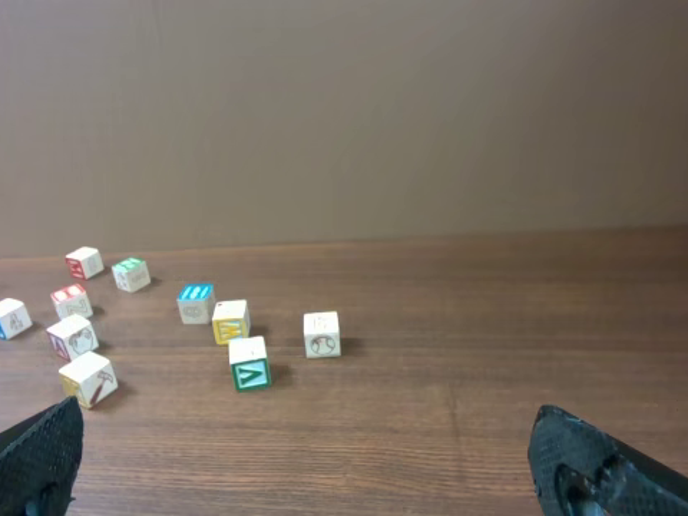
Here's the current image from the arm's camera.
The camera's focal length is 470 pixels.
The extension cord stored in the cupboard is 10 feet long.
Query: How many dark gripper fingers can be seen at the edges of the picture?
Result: Two
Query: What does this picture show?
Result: It shows a number of small decorated cubes scattered on a brown wood-grain surface, with dark gripper fingers at the lower corners.
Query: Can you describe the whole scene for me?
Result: Small, mostly white cubes with coloured letters and pictures on their faces sit on a brown wood-grain surface, mainly toward the left and middle. Behind them is a plain greyish-beige wall, and the right side of the surface is empty. Two dark, textured gripper fingers poke in at the bottom left and bottom right.
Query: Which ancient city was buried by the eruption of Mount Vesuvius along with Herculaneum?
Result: Pompeii
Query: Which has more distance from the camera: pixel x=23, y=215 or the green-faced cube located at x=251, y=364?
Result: Pixel x=23, y=215 is further.
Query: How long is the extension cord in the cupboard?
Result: 10 feet
